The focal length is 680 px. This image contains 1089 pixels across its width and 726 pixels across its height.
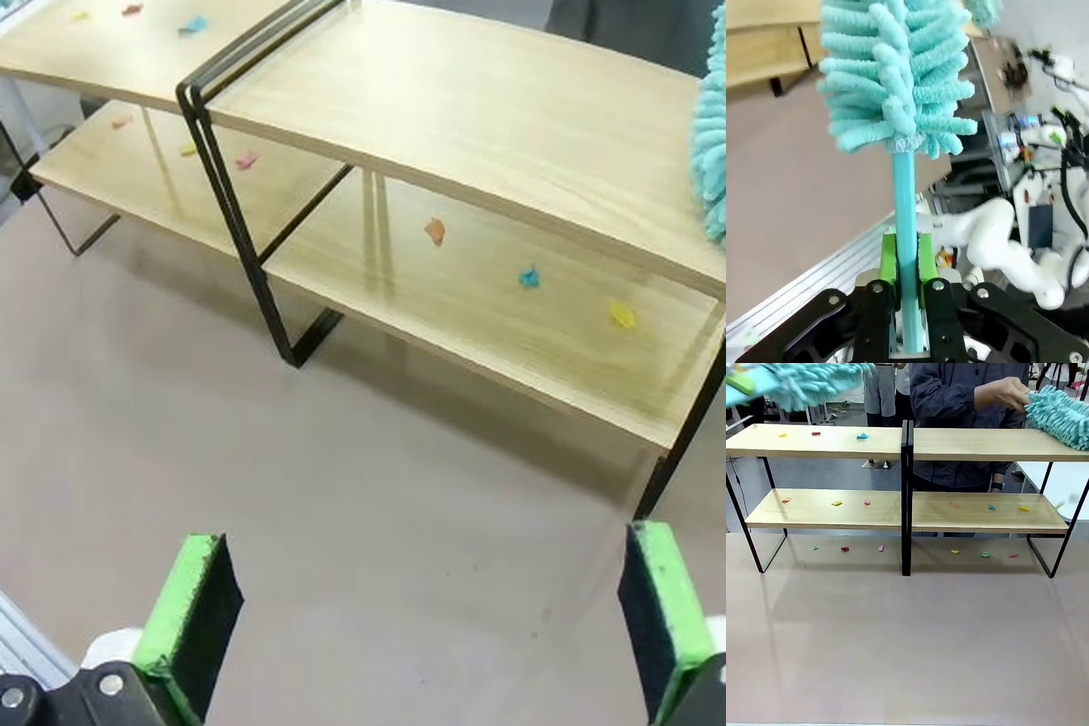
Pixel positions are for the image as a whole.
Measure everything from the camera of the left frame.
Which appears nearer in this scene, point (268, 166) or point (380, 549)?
point (380, 549)

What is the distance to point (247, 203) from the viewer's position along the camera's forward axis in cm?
68.1

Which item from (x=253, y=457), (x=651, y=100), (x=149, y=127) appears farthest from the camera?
(x=149, y=127)

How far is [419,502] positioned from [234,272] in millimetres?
389

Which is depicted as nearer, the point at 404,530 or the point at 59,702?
the point at 59,702

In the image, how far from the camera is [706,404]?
1.379 ft

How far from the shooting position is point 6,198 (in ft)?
8.34

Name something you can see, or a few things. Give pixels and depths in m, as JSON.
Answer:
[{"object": "shelves", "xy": [497, 117], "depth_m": 0.425}]

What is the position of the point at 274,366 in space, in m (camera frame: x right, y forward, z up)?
(-0.099, 0.759, -0.004)

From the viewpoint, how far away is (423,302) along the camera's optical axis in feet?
1.89

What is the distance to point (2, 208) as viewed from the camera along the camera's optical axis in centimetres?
251.1

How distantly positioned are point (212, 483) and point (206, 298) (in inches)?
9.99

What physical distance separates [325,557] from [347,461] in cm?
10.3

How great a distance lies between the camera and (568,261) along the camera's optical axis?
1.910 feet

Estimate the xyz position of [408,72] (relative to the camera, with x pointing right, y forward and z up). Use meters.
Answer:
(0.031, 0.469, 0.214)

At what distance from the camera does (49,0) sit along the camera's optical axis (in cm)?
69.6

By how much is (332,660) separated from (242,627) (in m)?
0.09

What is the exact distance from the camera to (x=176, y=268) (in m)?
0.87
